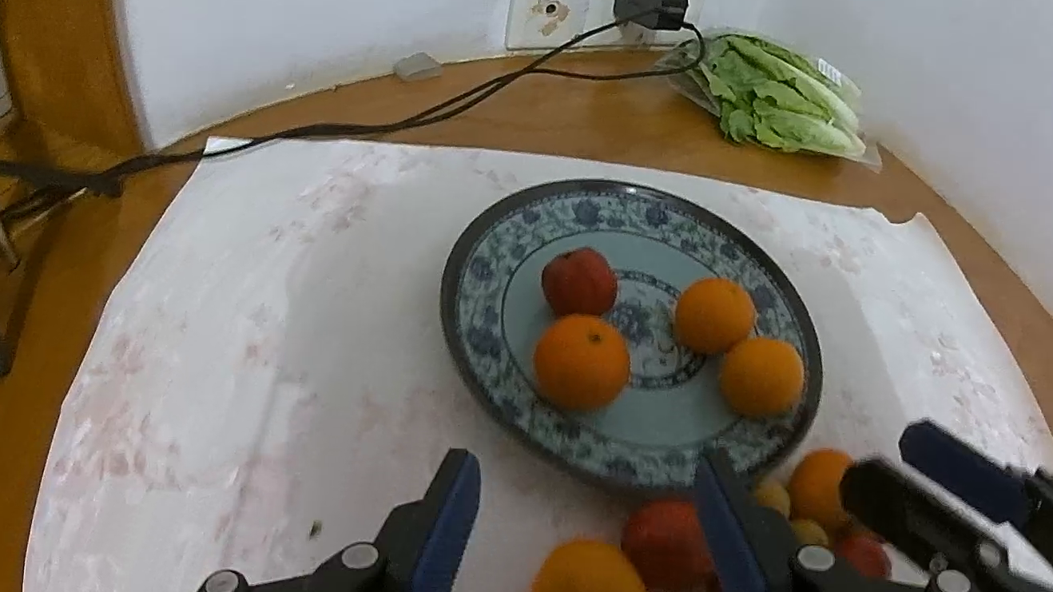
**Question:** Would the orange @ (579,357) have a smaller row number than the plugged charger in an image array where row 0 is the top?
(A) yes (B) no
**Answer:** (B)

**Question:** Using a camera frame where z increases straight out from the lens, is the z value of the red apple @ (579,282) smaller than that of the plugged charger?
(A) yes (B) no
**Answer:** (A)

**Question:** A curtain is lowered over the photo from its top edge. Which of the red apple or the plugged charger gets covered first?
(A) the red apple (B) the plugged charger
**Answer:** (B)

